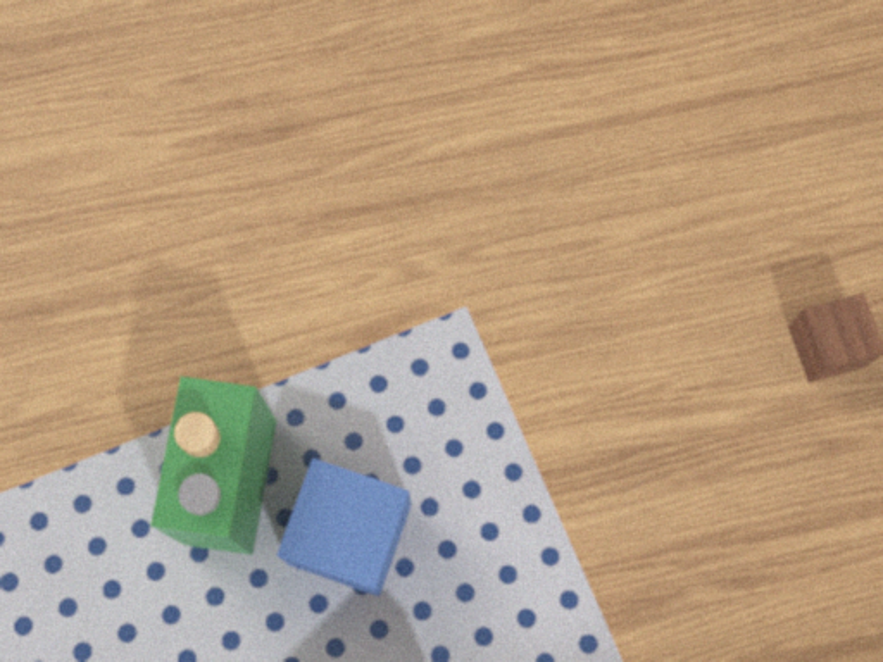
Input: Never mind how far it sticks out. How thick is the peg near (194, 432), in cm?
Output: 1.6 cm
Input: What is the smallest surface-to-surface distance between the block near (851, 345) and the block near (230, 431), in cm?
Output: 24.9 cm
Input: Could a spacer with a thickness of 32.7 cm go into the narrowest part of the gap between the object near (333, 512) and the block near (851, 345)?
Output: nope
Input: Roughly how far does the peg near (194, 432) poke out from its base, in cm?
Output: 1.2 cm
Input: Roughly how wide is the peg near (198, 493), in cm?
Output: 1.6 cm
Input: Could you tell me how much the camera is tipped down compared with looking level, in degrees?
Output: 75°
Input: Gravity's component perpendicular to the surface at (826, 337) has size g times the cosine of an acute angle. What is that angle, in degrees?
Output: 1°
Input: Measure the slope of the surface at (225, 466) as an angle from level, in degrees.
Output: 0°
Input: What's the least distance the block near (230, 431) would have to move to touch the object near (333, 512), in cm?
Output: 1.7 cm
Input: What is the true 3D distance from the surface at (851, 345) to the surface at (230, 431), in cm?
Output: 28.2 cm
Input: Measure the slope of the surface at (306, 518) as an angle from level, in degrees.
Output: 0°
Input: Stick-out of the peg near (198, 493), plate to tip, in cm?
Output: 0.6 cm
